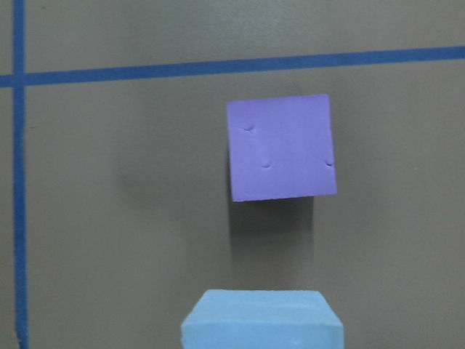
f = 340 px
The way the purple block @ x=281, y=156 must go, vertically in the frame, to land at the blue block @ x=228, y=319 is down.
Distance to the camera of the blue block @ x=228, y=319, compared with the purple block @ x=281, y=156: closer.
